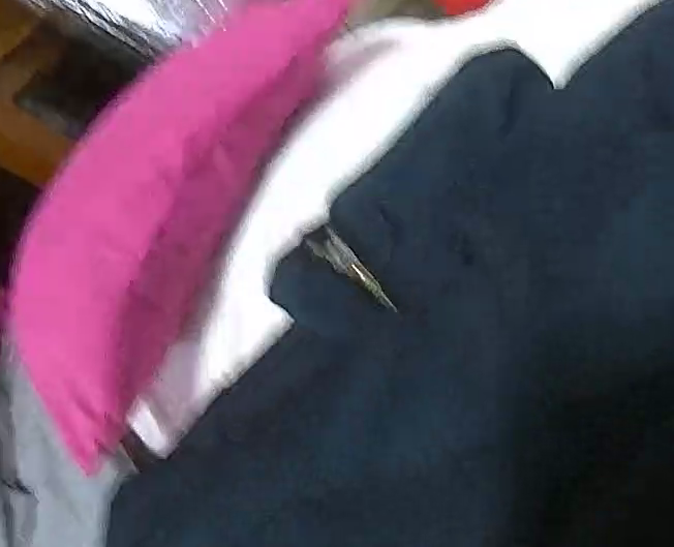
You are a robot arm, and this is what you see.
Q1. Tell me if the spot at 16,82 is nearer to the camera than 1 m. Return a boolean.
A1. True

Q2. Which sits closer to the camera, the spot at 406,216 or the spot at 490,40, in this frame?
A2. It's the spot at 406,216.

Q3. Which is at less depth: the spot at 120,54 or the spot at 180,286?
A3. Going with the spot at 180,286.

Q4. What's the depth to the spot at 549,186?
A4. 0.205 m.

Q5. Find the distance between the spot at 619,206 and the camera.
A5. About 0.172 m.

